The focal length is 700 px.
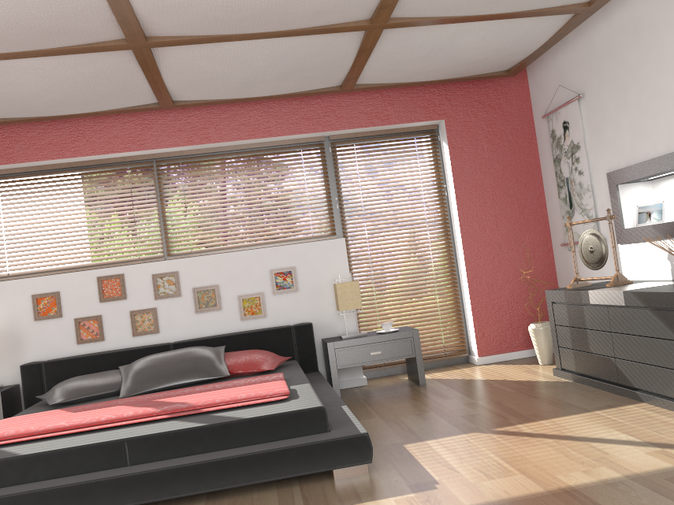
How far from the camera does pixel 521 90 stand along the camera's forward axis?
19.8ft

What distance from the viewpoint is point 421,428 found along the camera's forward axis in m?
3.91

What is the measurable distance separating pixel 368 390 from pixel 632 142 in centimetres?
261

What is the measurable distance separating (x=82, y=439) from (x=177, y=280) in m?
2.27

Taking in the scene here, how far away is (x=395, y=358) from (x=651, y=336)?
203cm

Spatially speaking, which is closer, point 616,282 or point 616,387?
point 616,387

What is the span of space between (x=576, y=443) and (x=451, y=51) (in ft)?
9.06

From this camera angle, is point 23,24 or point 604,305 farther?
point 604,305

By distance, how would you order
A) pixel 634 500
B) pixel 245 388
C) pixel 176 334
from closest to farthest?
pixel 634 500, pixel 245 388, pixel 176 334

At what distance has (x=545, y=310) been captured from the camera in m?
5.96

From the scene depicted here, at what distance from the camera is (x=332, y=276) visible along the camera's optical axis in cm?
565

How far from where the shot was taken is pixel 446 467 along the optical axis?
3.11m

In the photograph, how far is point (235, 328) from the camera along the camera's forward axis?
5.54 metres

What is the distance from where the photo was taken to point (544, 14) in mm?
4348

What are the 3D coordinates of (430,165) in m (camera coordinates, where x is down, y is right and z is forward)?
(-0.77, 0.82, 6.08)

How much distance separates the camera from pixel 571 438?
3283mm

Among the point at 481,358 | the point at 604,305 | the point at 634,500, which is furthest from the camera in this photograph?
the point at 481,358

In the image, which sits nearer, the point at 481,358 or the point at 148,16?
the point at 148,16

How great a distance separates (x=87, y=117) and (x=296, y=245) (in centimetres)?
194

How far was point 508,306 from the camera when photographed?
233 inches

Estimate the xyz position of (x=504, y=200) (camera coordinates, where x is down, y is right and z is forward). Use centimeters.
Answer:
(-45, 143, 596)

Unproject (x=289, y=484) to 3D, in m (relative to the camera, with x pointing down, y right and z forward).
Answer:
(1.05, -0.21, 3.19)

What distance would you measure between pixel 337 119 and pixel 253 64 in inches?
55.6
